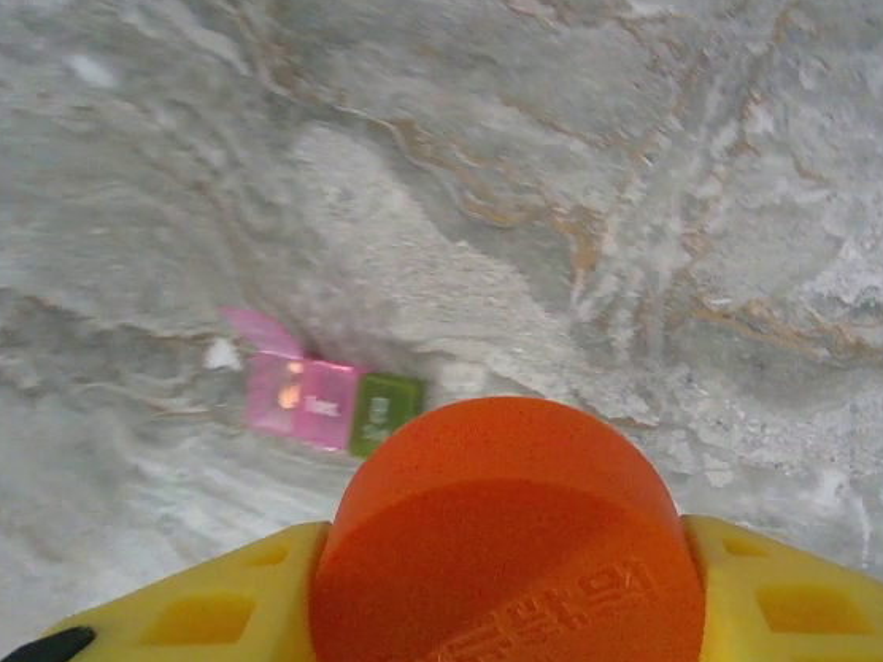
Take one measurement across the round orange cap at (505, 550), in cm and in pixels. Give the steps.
Actual span ≈ 4.2 cm
Opposite edges: (324, 550), (688, 550)
Span in the image = 688 − 324 = 364 px
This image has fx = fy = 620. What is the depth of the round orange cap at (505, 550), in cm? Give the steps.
Depth = focal length × actual span / span in the image = 620 × 4.2 / 364 = 7.2 cm
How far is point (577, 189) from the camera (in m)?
0.287
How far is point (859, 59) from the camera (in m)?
0.260
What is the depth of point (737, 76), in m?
0.271
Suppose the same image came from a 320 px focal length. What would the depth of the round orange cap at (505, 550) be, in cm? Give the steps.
Depth = focal length × actual span / span in the image = 320 × 4.2 / 364 = 3.7 cm
